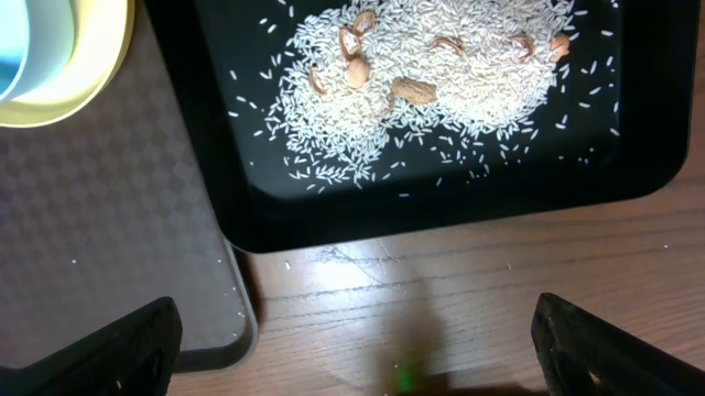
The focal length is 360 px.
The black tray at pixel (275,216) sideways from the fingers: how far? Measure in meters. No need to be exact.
0.06 meters left
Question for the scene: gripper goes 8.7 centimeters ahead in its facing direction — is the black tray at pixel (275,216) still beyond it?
yes
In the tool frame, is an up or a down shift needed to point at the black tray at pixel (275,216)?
down
